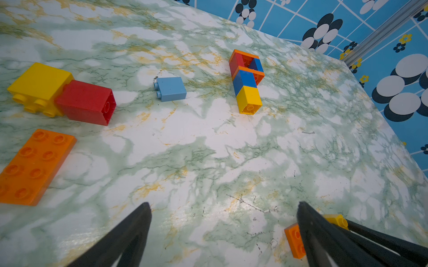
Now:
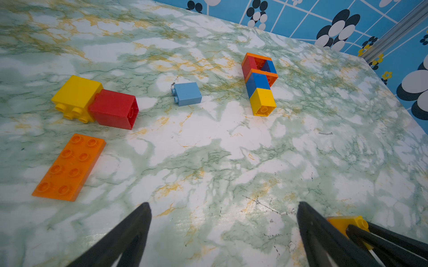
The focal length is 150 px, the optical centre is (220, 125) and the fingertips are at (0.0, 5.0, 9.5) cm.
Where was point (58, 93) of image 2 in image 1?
[16, 82]
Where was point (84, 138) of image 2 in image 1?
[49, 134]
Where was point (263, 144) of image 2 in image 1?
[248, 142]
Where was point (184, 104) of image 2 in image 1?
[167, 100]
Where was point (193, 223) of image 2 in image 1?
[174, 225]
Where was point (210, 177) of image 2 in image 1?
[194, 176]
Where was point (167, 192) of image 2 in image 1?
[146, 192]
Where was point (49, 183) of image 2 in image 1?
[3, 186]
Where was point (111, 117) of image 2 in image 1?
[83, 111]
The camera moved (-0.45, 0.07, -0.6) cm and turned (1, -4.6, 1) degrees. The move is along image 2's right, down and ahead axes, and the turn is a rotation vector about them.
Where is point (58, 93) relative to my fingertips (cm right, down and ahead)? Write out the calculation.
In image 1: (16, 82)
Lens distortion: small, but non-square pixels can throw off triangulation
Depth by eye ≈ 17.2 cm
Right of the camera ≈ -18.8 cm
Down from the camera ≈ -3.4 cm
Offset = (right, down, depth) − fingertips = (-18.8, -3.4, 17.2) − (0.0, 5.0, 9.5) = (-18.8, -8.4, 7.7) cm
Would closing now pinch that exact spot? no
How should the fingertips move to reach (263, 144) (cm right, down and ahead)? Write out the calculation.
In image 1: (248, 142)
Lens distortion: small
Without the rotation = (248, 142) rotated by (-1, 4.6, -1) degrees = (261, 144)
Disparity in x = 261 − 263 = -2 px, too small to triangulate
Depth by eye ≈ 26.5 cm
Right of the camera ≈ 7.5 cm
Down from the camera ≈ 3.1 cm
Offset = (right, down, depth) − fingertips = (7.5, 3.1, 26.5) − (0.0, 5.0, 9.5) = (7.5, -1.9, 17.0) cm
Would closing now pinch that exact spot? no
